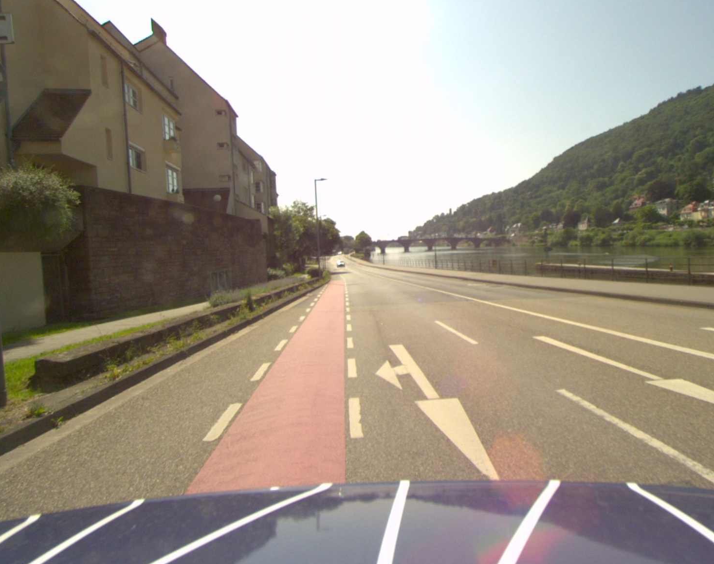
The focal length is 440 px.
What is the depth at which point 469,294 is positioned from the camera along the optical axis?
64.0 ft

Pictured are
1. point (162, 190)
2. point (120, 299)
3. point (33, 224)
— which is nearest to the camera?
point (33, 224)

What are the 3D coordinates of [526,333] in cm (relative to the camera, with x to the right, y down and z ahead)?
(380, 113, 951)

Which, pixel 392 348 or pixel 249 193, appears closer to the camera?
pixel 392 348

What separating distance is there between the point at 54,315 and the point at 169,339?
5.66m

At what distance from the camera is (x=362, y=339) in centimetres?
953

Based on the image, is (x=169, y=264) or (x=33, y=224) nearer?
(x=33, y=224)

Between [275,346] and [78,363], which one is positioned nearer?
[78,363]

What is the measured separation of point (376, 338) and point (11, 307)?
805cm

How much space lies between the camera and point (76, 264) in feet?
41.7

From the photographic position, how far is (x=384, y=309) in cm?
1514

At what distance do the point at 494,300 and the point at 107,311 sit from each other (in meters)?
12.7

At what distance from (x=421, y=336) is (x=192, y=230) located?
12584 millimetres

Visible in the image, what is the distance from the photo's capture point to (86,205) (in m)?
12.7

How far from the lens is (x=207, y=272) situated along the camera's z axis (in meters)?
20.1

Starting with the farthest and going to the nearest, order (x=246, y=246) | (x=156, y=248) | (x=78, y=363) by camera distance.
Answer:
(x=246, y=246) > (x=156, y=248) > (x=78, y=363)

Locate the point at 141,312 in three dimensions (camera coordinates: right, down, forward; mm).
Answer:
(-6644, 926, 14924)

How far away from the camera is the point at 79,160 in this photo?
50.3ft

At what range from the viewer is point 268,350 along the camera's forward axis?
29.1 ft

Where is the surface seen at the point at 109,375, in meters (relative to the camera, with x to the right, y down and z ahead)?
(-3.23, 1.22, 6.39)

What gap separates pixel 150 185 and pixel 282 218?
74.6 ft

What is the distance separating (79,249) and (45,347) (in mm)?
4402

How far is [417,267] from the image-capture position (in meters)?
56.1
